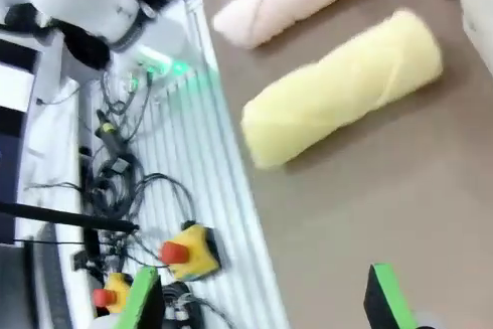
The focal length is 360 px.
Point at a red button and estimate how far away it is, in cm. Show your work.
Location: (173, 254)
Opposite edges: (160, 253), (188, 253)
Apparent size = 188 - 160 = 28 px
True size ≈ 4.8 cm
Distance from the camera = focal length · true size / apparent size = 360 · 4.8 / 28 = 61.7 cm
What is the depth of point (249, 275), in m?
0.60
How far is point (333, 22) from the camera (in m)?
0.42
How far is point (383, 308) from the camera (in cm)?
11.1
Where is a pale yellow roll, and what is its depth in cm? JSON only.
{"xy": [392, 59], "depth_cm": 30.3}
